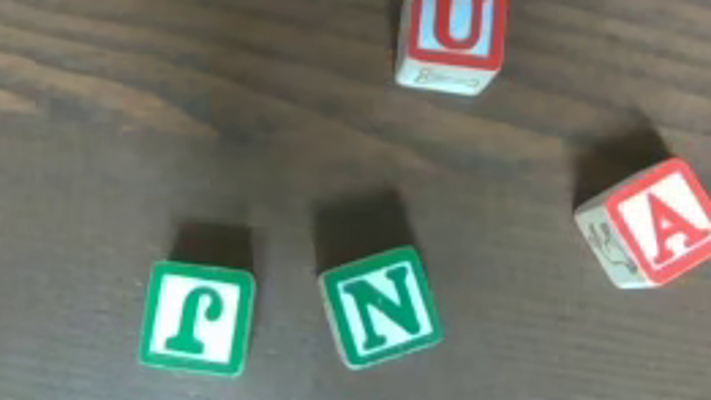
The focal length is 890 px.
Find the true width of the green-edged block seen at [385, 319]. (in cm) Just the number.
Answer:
3.0
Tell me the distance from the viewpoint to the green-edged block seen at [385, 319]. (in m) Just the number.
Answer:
0.256
